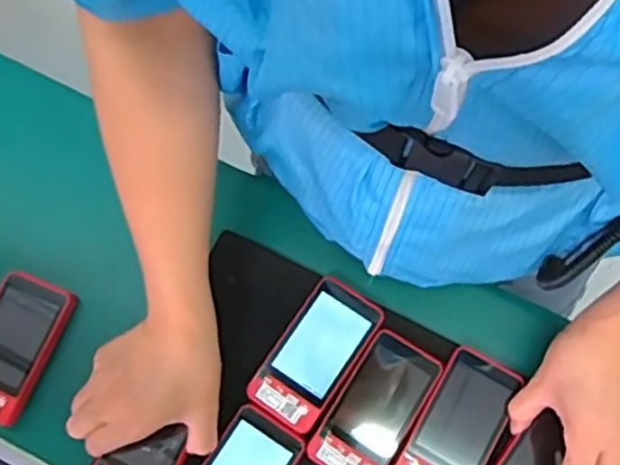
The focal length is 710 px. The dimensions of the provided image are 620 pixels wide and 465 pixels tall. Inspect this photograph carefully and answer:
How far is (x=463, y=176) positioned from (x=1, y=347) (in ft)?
1.405

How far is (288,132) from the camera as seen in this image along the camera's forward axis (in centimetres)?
44.4

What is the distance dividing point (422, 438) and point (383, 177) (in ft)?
0.813

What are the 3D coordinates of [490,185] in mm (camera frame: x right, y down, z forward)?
(101, -26, 392)

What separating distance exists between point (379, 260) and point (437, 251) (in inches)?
1.69

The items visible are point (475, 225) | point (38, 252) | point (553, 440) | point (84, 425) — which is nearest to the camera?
point (475, 225)

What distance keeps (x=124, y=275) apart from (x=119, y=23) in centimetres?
31.2

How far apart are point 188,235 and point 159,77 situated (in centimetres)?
11.1

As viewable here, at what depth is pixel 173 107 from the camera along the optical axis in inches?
17.39

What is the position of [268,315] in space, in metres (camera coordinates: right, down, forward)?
(-0.033, 0.070, 0.590)

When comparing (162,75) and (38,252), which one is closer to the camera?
(162,75)

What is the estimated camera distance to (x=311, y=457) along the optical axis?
0.558 meters

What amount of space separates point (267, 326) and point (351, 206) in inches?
7.45

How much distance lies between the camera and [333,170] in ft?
1.403

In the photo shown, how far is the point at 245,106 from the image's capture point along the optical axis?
47.3 centimetres

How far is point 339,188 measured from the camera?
0.432 meters

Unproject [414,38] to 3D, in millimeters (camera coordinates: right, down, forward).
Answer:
(35, -64, 235)

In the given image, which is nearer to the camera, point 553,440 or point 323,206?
point 323,206

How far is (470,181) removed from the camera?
39.0 centimetres

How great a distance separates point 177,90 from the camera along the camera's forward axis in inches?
17.30

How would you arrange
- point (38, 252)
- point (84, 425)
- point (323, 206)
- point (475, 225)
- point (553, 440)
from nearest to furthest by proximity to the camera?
point (475, 225) < point (323, 206) < point (84, 425) < point (553, 440) < point (38, 252)

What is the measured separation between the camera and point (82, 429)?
1.761ft

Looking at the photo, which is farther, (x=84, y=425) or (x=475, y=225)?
(x=84, y=425)
